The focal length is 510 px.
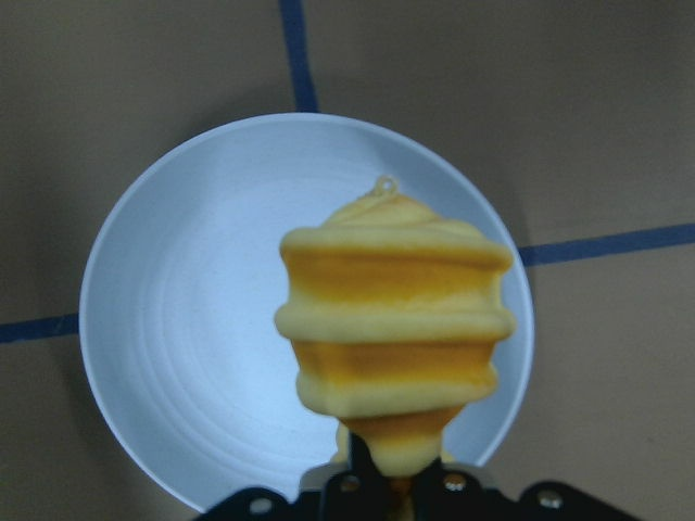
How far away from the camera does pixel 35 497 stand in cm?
26.3

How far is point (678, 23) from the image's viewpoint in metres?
0.217

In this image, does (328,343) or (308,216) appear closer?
(328,343)

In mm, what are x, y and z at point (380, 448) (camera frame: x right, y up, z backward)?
(7, -43, -114)

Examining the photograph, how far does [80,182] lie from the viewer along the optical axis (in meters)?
0.230

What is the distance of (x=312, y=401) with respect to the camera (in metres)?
0.120

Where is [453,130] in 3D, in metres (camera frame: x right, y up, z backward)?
(0.046, 0.058, -0.225)

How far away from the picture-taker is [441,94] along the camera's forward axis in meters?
0.223

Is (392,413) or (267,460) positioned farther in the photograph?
(267,460)

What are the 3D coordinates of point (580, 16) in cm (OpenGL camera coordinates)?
(10.0, 10.6, -21.8)

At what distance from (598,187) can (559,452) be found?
0.132 m

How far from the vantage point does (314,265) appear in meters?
0.117

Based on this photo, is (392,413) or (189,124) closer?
(392,413)

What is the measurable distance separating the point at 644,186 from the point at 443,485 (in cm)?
18.5

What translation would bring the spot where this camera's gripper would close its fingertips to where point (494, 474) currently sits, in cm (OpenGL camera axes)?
(6.1, -5.1, -9.5)

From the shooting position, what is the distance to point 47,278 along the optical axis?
0.785 ft

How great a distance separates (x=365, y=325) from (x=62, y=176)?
0.186 meters

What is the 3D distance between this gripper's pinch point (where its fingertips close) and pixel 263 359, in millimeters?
102

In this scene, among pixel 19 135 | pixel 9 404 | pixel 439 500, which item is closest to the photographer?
pixel 439 500

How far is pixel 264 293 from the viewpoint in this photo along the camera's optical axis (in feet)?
0.785

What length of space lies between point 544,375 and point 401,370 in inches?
6.25

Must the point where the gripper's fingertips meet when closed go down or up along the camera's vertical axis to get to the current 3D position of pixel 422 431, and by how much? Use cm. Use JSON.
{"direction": "up", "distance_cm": 1.9}

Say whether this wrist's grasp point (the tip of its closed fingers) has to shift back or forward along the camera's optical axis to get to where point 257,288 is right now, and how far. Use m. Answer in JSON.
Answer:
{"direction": "forward", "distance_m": 0.079}

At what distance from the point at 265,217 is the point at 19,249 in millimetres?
117

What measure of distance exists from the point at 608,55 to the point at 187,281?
215 millimetres

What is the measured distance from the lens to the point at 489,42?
220 mm

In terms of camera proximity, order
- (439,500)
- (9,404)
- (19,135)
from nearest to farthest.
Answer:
(439,500)
(19,135)
(9,404)
